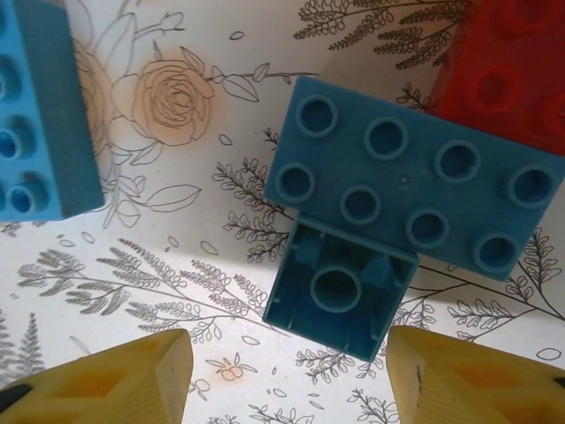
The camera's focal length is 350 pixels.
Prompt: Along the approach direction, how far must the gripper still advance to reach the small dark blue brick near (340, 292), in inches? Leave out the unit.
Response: 0.2

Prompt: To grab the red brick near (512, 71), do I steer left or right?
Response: right

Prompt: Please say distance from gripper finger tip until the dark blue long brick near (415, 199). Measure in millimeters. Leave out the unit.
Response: 50

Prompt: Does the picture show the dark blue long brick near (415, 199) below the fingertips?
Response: no

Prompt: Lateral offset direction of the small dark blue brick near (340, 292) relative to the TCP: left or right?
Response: right

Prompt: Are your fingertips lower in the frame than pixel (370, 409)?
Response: no

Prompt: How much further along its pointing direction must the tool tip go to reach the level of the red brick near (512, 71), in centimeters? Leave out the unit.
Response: 0.6

